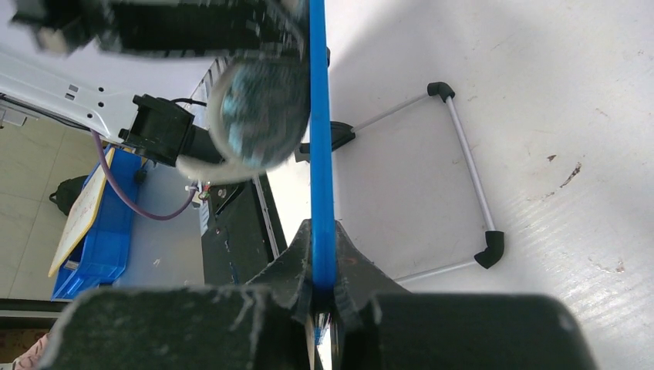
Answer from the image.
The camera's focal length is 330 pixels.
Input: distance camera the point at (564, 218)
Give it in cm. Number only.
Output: 19
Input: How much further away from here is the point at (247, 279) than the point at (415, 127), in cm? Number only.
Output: 9
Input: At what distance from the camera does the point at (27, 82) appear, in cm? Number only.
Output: 37
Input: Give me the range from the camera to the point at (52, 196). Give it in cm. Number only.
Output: 189
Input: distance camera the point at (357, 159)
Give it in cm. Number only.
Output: 32
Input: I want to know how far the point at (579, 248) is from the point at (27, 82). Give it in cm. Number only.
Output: 53
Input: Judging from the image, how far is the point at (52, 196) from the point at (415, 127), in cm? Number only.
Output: 231
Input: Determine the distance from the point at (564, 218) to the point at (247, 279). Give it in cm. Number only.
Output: 31
